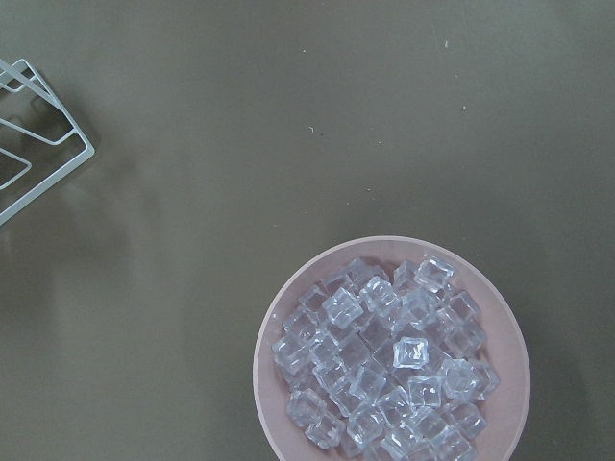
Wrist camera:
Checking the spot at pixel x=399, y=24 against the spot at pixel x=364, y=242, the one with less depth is the spot at pixel x=364, y=242.
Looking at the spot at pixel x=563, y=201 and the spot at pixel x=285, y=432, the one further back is the spot at pixel x=563, y=201.
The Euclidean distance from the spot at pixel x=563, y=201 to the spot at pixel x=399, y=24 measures 24 centimeters.
